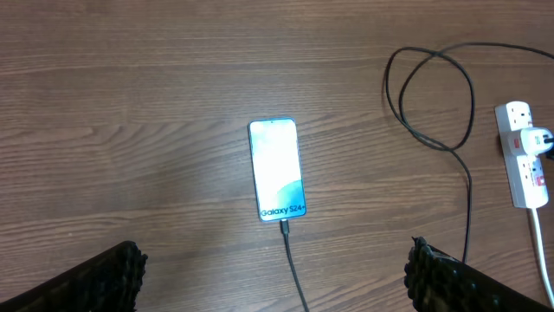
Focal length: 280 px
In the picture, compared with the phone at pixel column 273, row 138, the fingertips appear lower.
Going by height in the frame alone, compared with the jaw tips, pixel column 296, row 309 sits lower.
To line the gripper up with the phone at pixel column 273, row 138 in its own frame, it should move 0.6 centimeters left and 9.8 centimeters down.
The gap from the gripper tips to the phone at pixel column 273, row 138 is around 35.7 centimeters.
